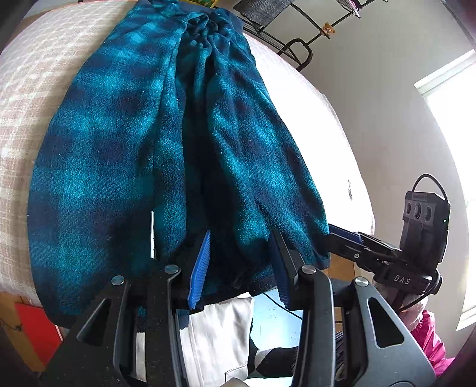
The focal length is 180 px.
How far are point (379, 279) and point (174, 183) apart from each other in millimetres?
198

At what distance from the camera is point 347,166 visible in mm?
524

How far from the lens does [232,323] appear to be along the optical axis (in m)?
0.32

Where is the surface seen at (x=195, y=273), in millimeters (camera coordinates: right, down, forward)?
(-20, 39, 79)

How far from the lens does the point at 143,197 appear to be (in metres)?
0.12

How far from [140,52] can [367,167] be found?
4.193 feet

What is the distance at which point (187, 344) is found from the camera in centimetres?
25.7

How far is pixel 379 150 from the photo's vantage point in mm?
916

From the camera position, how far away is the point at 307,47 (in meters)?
0.98

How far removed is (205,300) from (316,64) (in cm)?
189.0

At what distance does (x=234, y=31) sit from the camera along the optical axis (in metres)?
0.27

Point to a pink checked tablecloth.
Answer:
(32, 89)

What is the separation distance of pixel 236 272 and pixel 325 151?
1.377 feet

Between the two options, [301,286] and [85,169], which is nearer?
[301,286]

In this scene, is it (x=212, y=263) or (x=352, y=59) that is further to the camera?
(x=352, y=59)

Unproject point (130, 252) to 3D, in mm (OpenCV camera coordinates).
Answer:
(-73, 42, 104)

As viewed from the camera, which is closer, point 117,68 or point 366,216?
point 117,68

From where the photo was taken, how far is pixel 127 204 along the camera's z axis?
0.11 metres
